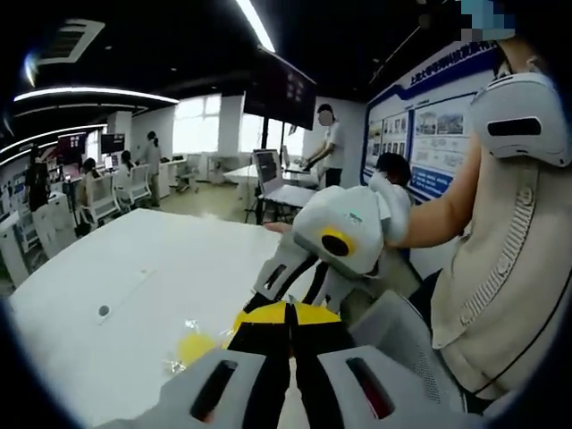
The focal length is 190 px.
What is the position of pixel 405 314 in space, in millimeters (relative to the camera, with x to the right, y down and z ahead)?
(208, 179, 259)

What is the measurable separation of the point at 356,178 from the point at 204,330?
4779 mm

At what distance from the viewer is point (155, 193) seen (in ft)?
10.144

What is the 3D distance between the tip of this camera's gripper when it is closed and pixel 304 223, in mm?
50

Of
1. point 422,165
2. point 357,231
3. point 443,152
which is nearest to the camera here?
point 357,231

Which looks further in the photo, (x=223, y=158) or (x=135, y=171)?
(x=223, y=158)

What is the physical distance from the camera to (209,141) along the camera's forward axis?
4.735 m

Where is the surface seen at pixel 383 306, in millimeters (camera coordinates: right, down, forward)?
(184, 178, 306)

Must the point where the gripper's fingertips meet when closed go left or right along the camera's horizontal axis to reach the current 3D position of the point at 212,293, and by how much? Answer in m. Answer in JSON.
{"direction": "left", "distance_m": 0.205}

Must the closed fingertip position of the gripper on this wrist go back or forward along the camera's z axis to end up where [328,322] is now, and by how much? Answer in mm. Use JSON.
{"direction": "back", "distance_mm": 45}

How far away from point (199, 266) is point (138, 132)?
6925 millimetres

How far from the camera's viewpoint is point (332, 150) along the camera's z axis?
230.1cm

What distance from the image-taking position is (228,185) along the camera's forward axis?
4.935 m

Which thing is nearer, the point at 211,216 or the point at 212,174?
the point at 211,216

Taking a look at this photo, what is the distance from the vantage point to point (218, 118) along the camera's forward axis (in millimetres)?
4541

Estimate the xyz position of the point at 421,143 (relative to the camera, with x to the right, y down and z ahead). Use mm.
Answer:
(1542, -832, 1708)

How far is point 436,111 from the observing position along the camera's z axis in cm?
130.0

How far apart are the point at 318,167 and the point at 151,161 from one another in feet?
9.798

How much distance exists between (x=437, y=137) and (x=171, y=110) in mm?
6426

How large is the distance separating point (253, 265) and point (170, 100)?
5.792 metres

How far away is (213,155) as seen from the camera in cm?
470.5

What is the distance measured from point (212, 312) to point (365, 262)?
40.5cm

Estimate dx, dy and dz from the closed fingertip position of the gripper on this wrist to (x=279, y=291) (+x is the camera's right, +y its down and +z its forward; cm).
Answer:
(-0.7, 2.2, 4.3)

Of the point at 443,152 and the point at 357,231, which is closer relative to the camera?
the point at 357,231

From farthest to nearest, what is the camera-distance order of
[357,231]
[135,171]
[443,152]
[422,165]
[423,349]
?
1. [135,171]
2. [422,165]
3. [443,152]
4. [423,349]
5. [357,231]

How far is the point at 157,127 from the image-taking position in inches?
176.85

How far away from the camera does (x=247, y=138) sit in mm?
4731
